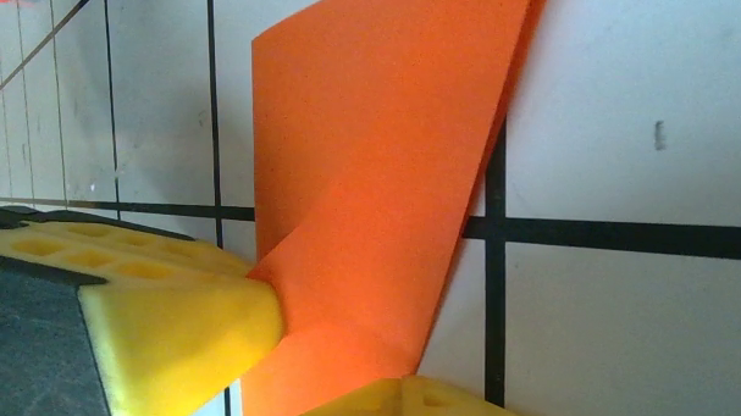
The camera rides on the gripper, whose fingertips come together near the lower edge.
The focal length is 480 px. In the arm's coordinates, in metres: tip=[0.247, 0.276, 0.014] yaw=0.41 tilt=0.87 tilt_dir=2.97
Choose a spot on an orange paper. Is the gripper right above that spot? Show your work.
Orange paper: at (381, 84)
Where the gripper would land: (416, 398)
Gap right in the picture ~ -0.003 m
Gap up in the picture ~ 0.061 m
Picture right, in the arm's axes = (cos(yaw), sin(yaw)) = (cos(0.41), sin(0.41)) = (0.917, 0.399)
Picture up, in the arm's axes = (-sin(yaw), cos(yaw)) = (-0.399, 0.917)
Move = gap right * picture right + gap up * picture up = -0.003 * (0.917, 0.399) + 0.061 * (-0.399, 0.917) = (-0.027, 0.055) m
New position = tip + move = (0.247, 0.276) + (-0.027, 0.055) = (0.220, 0.331) m
Distance to move = sqrt((-0.027)**2 + 0.055**2) = 0.061 m
Lined up (within 0.02 m)? 0.061 >= 0.02, so no
